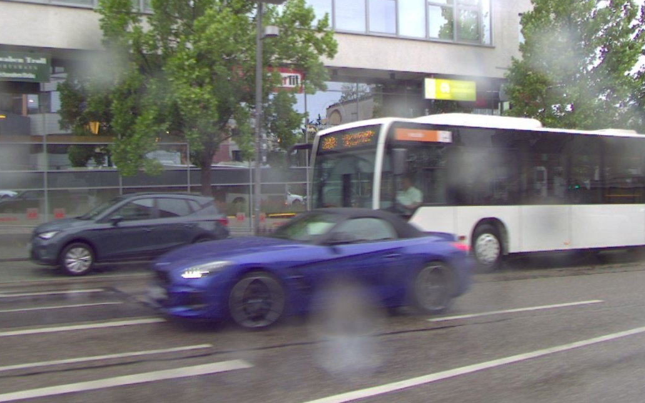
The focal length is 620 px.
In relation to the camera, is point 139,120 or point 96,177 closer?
point 139,120

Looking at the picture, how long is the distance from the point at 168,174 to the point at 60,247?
12.4 m

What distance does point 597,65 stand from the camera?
25.7 meters

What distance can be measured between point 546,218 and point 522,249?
3.08ft

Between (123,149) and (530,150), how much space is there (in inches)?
452

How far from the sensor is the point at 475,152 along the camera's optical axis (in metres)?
13.2

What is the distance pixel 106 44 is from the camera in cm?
1799

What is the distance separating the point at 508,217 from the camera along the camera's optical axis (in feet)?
42.9

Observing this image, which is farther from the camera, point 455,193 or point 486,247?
point 455,193

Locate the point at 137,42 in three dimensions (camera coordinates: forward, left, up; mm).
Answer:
(17646, 5479, 4549)

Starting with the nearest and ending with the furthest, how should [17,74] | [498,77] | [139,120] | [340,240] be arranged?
[340,240] < [139,120] < [17,74] < [498,77]

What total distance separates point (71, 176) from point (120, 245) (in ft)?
36.4

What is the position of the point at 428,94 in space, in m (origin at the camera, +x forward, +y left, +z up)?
(27.79, -4.59, 4.58)

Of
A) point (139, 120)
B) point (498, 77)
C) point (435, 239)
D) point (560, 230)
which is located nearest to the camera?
point (435, 239)

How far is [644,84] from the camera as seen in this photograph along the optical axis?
26.8 meters

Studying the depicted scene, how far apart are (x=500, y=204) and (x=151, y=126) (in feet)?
30.2

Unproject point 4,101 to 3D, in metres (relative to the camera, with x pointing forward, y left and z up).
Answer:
(20.44, 11.16, 3.36)

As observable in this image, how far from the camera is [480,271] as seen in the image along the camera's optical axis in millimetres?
8364

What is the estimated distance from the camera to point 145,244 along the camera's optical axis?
467 inches

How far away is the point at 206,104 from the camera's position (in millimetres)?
15639

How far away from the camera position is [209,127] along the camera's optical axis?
1680 cm

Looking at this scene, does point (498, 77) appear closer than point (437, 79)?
No

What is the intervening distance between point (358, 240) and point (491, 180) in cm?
614
